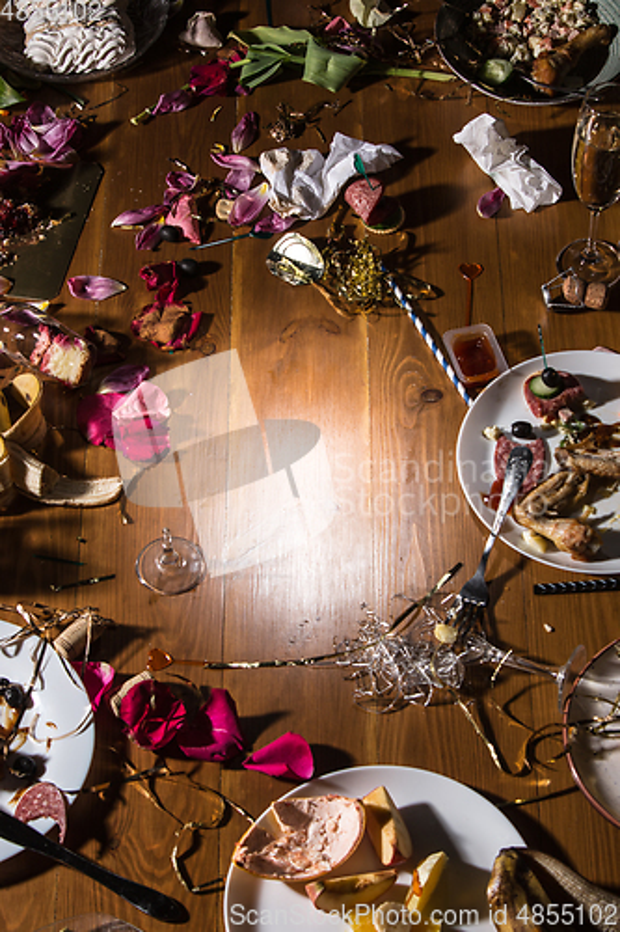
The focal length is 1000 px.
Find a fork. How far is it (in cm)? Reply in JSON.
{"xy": [477, 584], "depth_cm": 85.6}
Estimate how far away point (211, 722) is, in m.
0.828
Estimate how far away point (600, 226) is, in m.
1.036
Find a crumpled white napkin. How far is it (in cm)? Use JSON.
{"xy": [319, 174], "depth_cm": 108.5}
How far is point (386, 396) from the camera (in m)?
0.974
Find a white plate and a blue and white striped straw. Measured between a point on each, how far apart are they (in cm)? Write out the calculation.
White plate: pixel (593, 746), depth ~ 78.3 cm
Blue and white striped straw: pixel (427, 338), depth ~ 97.6 cm
Difference in the image plane ~ 36.0 cm
Depth difference = 97.6 - 78.3 = 19.3 cm
Straight-line distance = sqrt(difference in the image plane**2 + depth difference**2) = sqrt(36.0**2 + 19.3**2) = 40.8 cm
